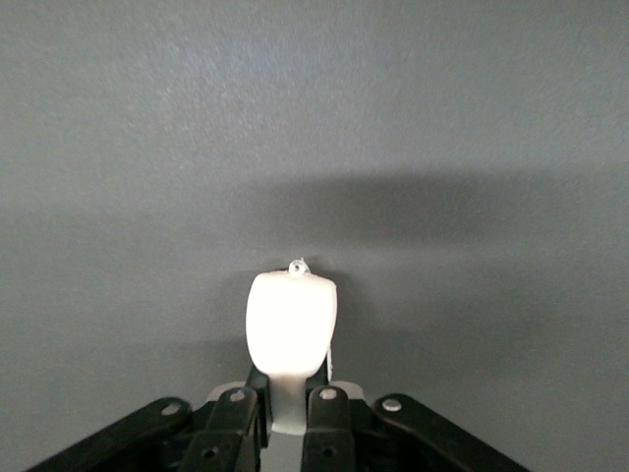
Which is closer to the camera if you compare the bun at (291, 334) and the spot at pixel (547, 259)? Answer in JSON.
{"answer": "bun at (291, 334)"}
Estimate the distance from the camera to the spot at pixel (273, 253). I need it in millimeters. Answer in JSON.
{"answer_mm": 170}
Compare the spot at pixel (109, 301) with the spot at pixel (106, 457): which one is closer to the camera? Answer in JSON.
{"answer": "spot at pixel (106, 457)"}
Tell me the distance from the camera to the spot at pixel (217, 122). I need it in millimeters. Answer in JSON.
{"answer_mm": 159}
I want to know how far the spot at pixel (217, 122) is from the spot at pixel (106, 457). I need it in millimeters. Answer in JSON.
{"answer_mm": 122}
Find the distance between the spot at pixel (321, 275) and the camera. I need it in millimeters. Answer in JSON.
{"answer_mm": 172}
